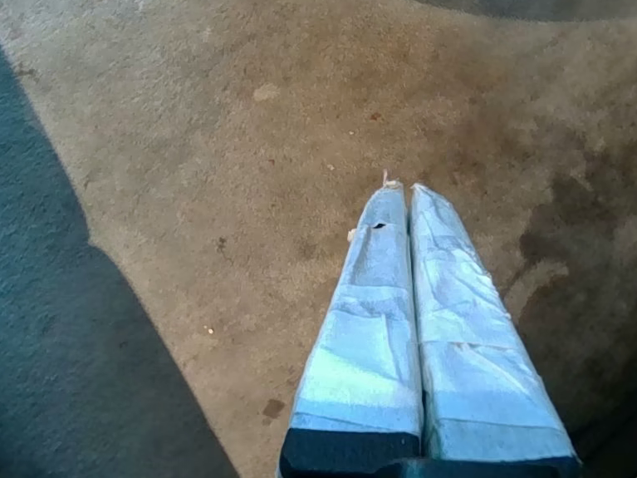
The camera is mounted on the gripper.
**How far away from the viewer does point (x=556, y=137) sit?
(A) 259 centimetres (B) 57 centimetres (C) 122 centimetres**
B

**Give me the depth of point (x=580, y=51).
(A) 124 centimetres (B) 57 centimetres**
B

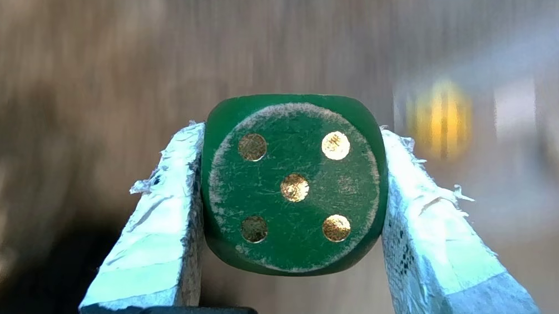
**How far away from the viewer does point (x=433, y=45) sit?
(A) 40 centimetres (B) 24 centimetres**
A

**Give me the depth of point (x=288, y=282).
(A) 58 centimetres (B) 105 centimetres**
A

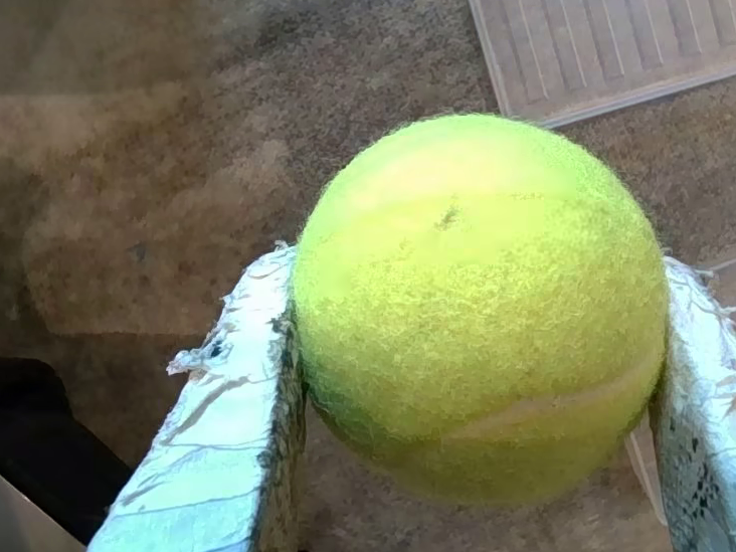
**How far away from the viewer does point (x=645, y=173) sit?
(A) 53 centimetres (B) 126 centimetres (C) 82 centimetres**
A

**Give me the depth of point (x=103, y=329).
(A) 24 centimetres (B) 37 centimetres (C) 15 centimetres (D) 58 centimetres**
D

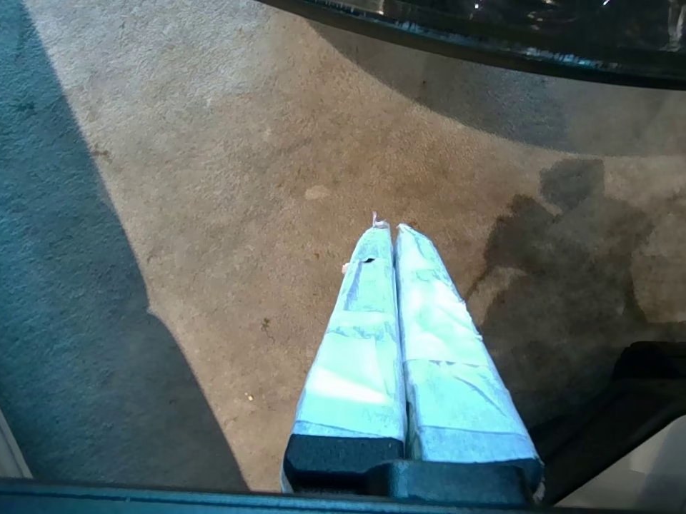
**How far away from the viewer does point (x=69, y=123) sit?
(A) 31 centimetres (B) 59 centimetres**
B

**Give me the depth of point (x=246, y=76).
(A) 58 centimetres (B) 251 centimetres (C) 120 centimetres (D) 525 centimetres**
A

